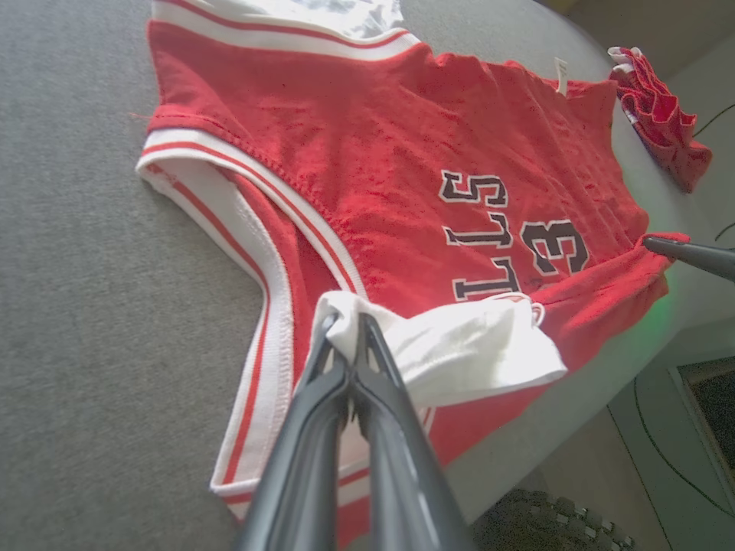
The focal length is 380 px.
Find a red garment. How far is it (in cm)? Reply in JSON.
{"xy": [664, 125], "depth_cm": 43.3}
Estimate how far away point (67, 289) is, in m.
0.125
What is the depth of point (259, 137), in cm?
17.2
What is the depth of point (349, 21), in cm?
23.5
